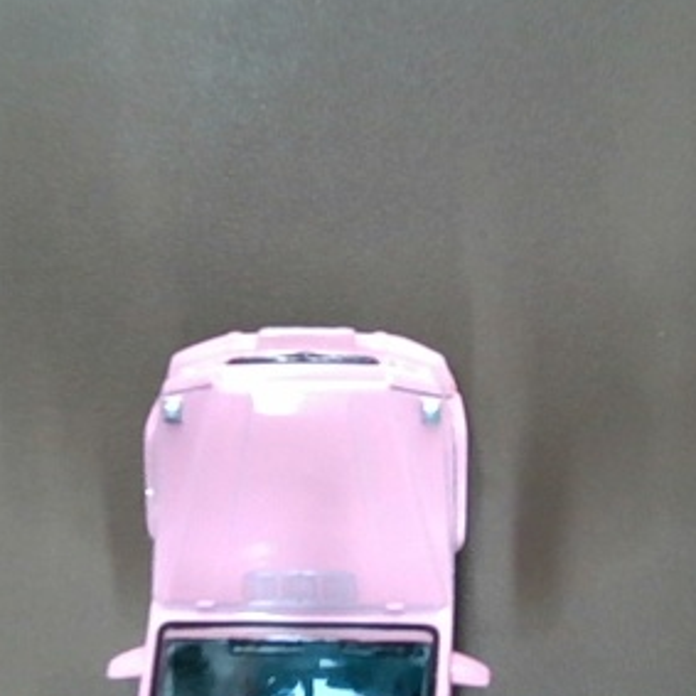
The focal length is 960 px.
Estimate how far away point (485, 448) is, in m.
0.156
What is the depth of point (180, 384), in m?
0.134
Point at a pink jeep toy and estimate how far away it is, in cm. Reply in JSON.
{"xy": [293, 667], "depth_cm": 12.3}
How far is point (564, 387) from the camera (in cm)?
15.3
